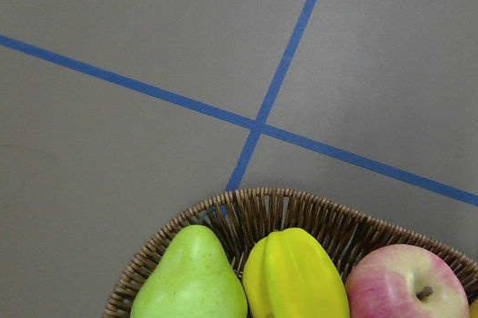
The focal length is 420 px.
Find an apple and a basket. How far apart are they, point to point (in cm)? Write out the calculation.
Apple: pixel (407, 299), depth ≈ 25.7 cm
Basket: pixel (245, 214), depth ≈ 32.5 cm
Gap across the image ≈ 11.5 cm
Depth gap = 32.5 - 25.7 = 6.8 cm
Straight-line distance = √(gap across the image² + depth gap²) = √(11.5² + 6.8²) = 13.4 cm
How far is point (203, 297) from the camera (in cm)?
26.4
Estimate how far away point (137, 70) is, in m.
0.399
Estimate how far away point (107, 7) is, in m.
0.421
